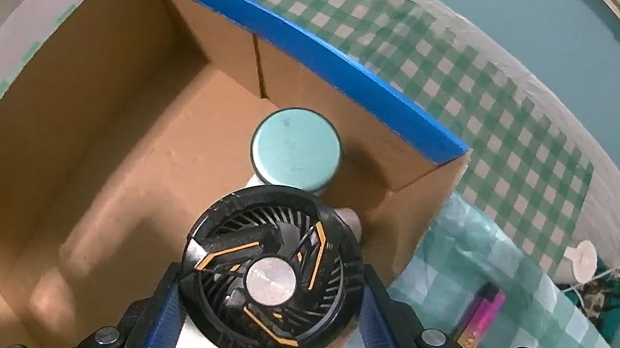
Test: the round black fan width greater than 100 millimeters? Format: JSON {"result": false}
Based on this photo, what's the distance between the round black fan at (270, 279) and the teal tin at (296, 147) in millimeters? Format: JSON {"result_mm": 69}
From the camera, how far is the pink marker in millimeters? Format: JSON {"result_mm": 206}
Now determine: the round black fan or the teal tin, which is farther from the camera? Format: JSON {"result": "teal tin"}
